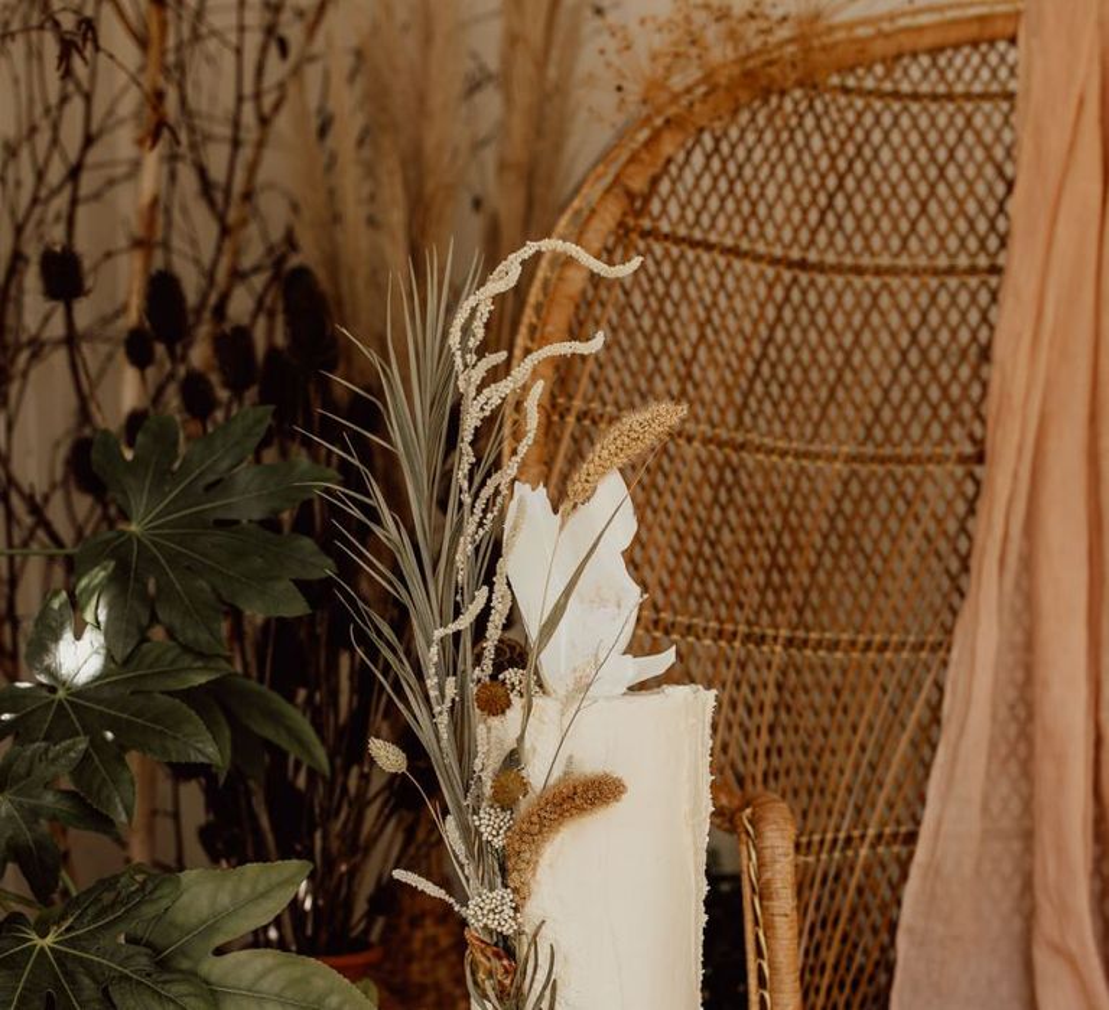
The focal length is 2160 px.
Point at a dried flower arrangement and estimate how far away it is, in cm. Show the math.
Location: (475, 603)
Edge pixels: (481, 286), (510, 1007)
Span in the image = √((510 − 481)² + (1007 − 286)²) = 722 px
True span ≈ 45.1 cm
Depth = focal length × true span / span in the image = 2160 × 45.1 / 722 = 134.9 cm
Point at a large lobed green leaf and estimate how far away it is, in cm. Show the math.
Location: (195, 534)
Edge pixels: (97, 615), (308, 462)
Span in the image = √((308 − 97)² + (615 − 462)²) = 261 px
True span ≈ 19.5 cm
Depth = focal length × true span / span in the image = 2160 × 19.5 / 261 = 161.4 cm
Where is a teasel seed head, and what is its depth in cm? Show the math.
Location: (166, 309)
Edge pixels: (161, 270), (172, 349)
Span in the image = √((172 − 161)² + (349 − 270)²) = 80 px
True span ≈ 6.7 cm
Depth = focal length × true span / span in the image = 2160 × 6.7 / 80 = 180.9 cm
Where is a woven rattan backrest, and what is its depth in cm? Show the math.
Location: (806, 423)
Edge pixels: (806, 55), (813, 1007)
Span in the image = √((813 − 806)² + (1007 − 55)²) = 952 px
True span ≈ 82.9 cm
Depth = focal length × true span / span in the image = 2160 × 82.9 / 952 = 188.1 cm
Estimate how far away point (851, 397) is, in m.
1.896
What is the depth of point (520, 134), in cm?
199.7
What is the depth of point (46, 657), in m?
1.554
